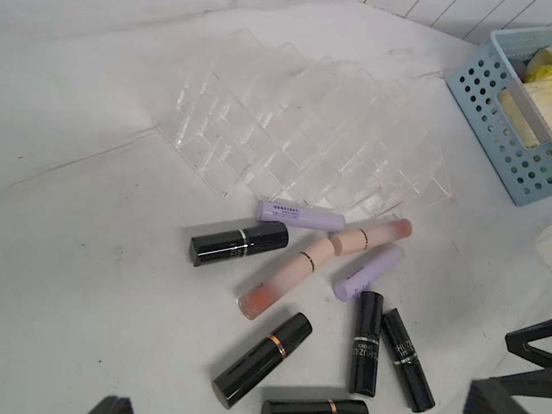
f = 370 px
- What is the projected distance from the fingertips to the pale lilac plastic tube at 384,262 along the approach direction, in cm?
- The pale lilac plastic tube at 384,262: 21.9 cm.
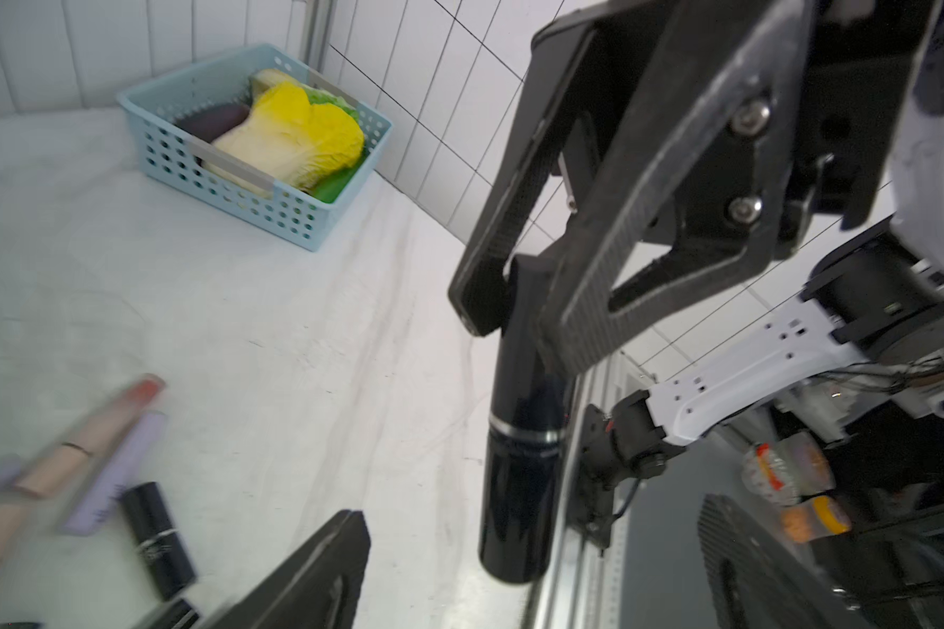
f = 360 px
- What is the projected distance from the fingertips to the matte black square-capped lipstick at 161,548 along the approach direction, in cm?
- The matte black square-capped lipstick at 161,548: 8.7 cm.
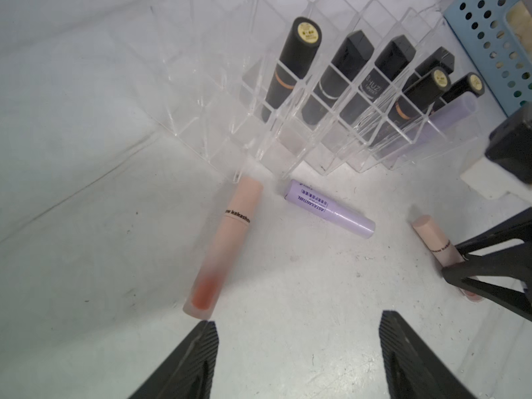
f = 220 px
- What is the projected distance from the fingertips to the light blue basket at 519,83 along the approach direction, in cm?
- The light blue basket at 519,83: 25.6 cm.
